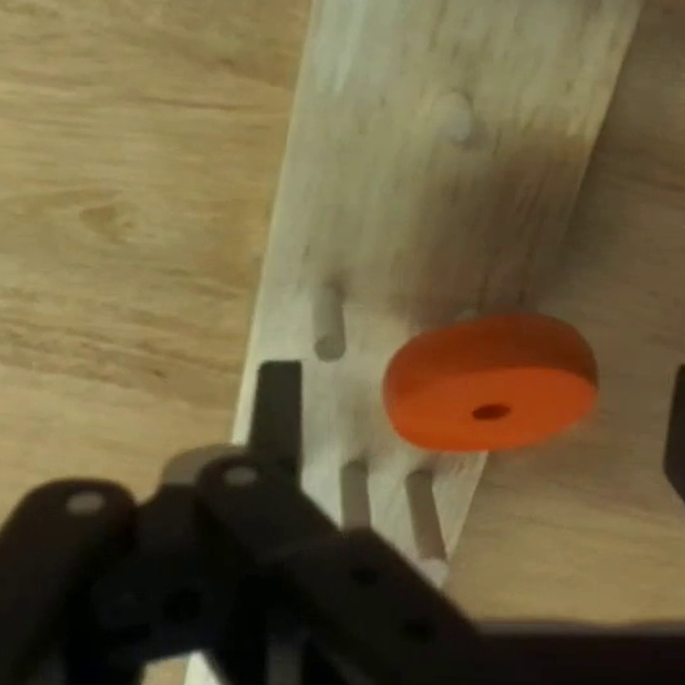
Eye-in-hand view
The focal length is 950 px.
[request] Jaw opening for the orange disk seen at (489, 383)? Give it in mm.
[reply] ~36 mm
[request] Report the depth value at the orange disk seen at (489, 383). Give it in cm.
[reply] ~15.8 cm
